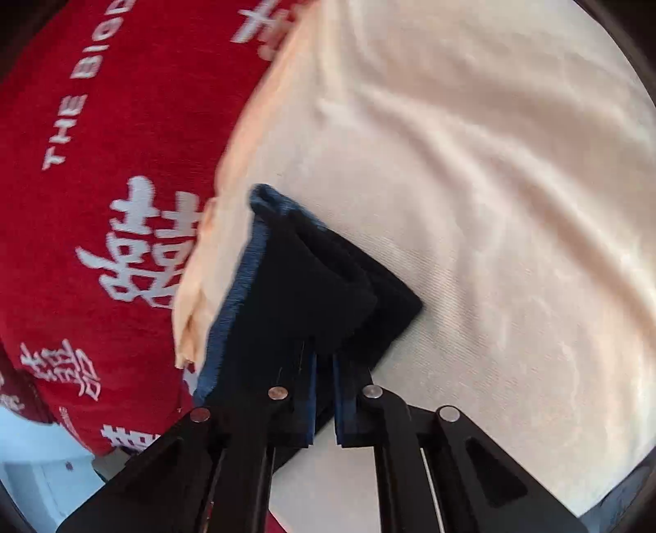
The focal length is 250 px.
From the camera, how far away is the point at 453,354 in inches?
4.39

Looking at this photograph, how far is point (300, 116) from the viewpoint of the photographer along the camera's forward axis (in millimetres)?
187

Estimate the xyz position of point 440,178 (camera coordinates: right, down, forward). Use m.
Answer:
(0.064, -0.054, 0.118)

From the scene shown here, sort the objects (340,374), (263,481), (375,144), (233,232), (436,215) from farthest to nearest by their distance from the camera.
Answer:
(233,232)
(375,144)
(436,215)
(340,374)
(263,481)

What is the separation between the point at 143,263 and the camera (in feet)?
0.84

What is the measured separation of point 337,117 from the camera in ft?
0.54

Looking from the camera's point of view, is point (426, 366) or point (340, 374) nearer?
point (340, 374)

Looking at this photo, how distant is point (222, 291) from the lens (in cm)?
27.1

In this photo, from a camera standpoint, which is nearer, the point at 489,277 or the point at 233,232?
the point at 489,277

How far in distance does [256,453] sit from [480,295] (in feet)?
0.37

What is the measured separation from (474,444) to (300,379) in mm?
65

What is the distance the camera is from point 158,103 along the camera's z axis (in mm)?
167

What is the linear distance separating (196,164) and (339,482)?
0.32 m

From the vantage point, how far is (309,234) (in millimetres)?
149

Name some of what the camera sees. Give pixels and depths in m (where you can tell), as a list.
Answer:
- pants (312, 287)
- cream sheet (472, 205): 0.107 m
- red cover (103, 172)

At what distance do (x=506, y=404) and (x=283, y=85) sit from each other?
1.020ft

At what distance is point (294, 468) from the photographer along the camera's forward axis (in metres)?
0.17

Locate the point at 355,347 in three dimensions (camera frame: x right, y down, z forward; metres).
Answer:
(0.019, 0.038, 0.137)
